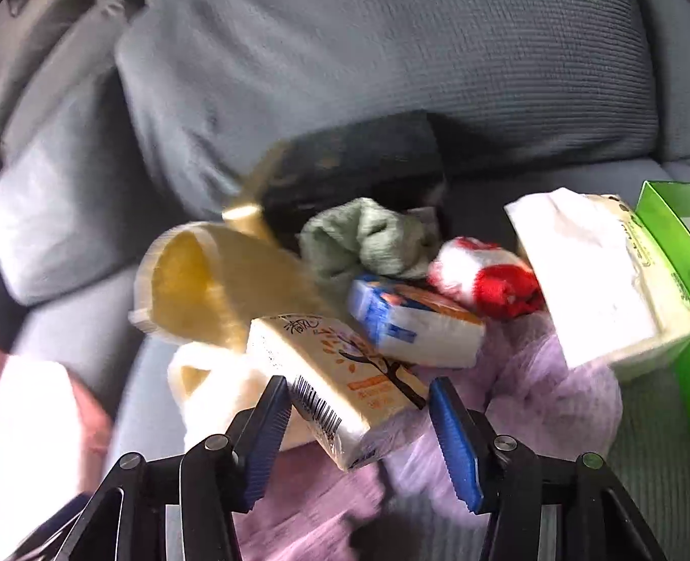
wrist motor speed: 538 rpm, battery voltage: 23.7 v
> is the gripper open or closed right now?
partly open, around a pack
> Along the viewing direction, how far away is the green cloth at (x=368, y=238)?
172 millimetres
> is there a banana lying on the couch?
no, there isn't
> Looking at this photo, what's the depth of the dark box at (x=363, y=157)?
181 millimetres
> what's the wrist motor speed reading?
the wrist motor speed is 538 rpm.
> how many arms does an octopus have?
an octopus has eight arms.
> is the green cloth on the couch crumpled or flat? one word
crumpled
